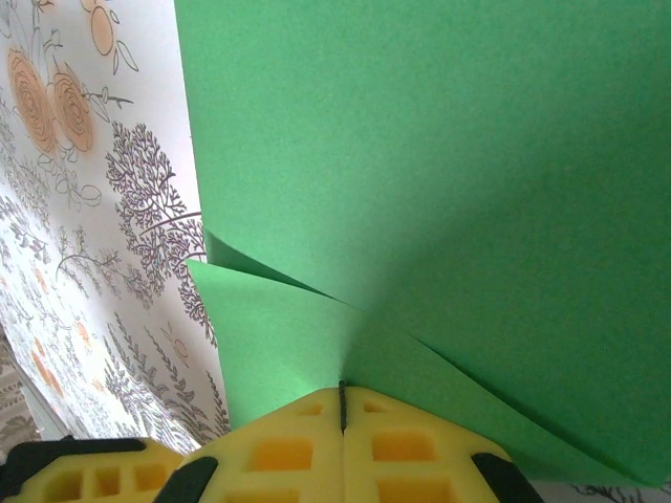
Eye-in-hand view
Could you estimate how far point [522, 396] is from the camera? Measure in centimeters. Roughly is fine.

6 cm

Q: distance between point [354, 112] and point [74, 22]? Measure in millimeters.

104 mm

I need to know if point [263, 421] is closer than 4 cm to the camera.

no

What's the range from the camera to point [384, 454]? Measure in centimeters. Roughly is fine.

7 cm

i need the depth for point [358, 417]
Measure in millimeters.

74 mm

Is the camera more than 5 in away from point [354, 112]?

no

